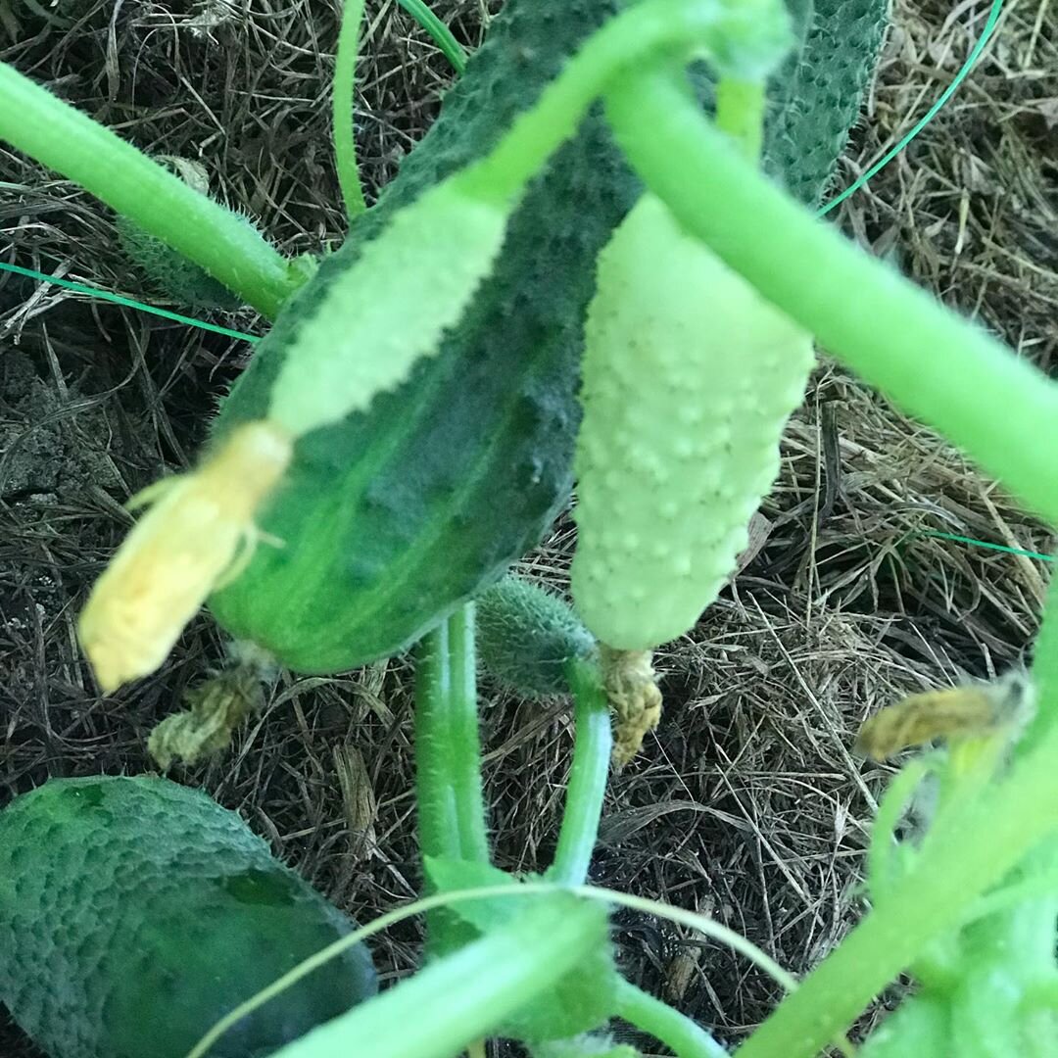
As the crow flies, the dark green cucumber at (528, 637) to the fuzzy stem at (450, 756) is 2.8cm.
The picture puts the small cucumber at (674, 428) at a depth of 26.3cm.
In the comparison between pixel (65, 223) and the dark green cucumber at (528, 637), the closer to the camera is the dark green cucumber at (528, 637).
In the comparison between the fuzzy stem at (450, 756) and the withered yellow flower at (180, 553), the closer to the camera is the withered yellow flower.
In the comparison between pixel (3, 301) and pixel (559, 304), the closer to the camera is pixel (559, 304).
